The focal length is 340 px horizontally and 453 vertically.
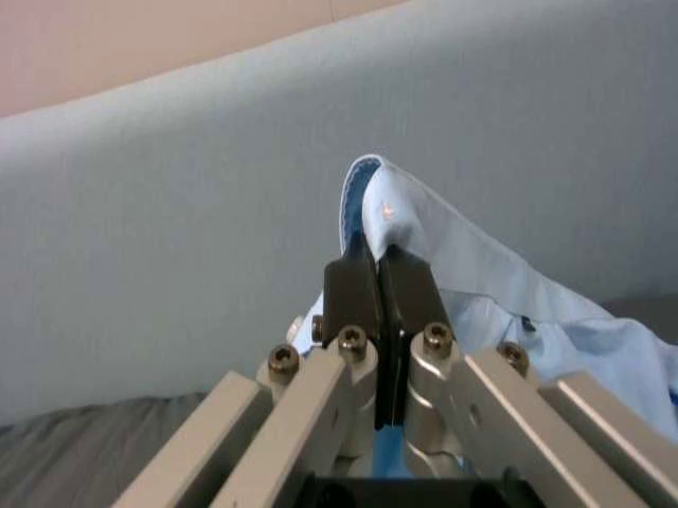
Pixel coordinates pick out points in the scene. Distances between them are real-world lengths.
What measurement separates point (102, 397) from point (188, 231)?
32.9cm

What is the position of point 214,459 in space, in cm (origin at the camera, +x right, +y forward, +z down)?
(-2.3, 6.4, 2.8)

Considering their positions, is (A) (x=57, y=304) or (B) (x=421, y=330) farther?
(A) (x=57, y=304)

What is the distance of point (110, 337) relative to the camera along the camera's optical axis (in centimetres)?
58.3

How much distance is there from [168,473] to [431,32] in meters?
0.46

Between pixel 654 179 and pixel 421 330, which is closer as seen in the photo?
pixel 421 330

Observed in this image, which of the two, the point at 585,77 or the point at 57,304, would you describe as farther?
the point at 57,304

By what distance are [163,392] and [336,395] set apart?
2.162 ft

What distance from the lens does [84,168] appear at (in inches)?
18.85

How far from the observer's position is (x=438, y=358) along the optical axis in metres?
0.09

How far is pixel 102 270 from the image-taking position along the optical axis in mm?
535

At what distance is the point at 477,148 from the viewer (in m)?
0.47

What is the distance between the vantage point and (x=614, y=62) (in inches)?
17.10

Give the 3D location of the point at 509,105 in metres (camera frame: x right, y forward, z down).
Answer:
(0.227, 0.451, -0.149)

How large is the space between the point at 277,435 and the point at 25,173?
0.60 meters

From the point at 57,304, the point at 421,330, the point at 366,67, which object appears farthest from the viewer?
the point at 57,304

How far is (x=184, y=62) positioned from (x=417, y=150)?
1.231ft

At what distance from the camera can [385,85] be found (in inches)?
17.33

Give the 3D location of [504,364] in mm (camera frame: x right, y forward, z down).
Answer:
(38, 78, 18)

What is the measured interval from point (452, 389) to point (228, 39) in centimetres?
55.7

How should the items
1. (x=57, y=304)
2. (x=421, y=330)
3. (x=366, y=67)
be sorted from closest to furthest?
(x=421, y=330) < (x=366, y=67) < (x=57, y=304)

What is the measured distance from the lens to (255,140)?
463 mm

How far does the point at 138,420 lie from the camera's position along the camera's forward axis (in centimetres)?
57.2
